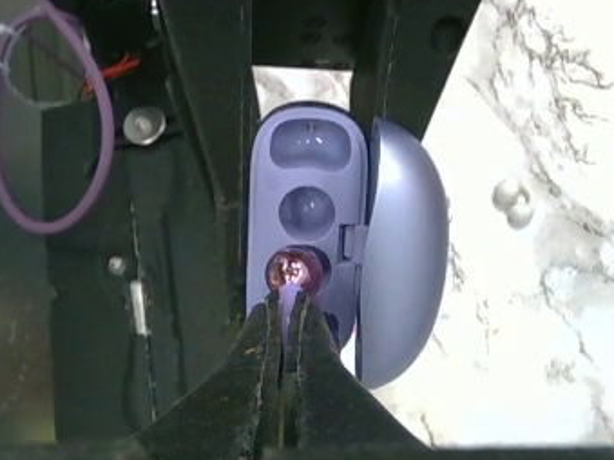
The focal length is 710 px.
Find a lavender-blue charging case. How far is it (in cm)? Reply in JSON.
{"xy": [357, 200], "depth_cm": 16.6}
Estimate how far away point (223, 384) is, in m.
0.10
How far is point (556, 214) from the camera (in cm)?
43.1
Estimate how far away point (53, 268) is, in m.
0.47
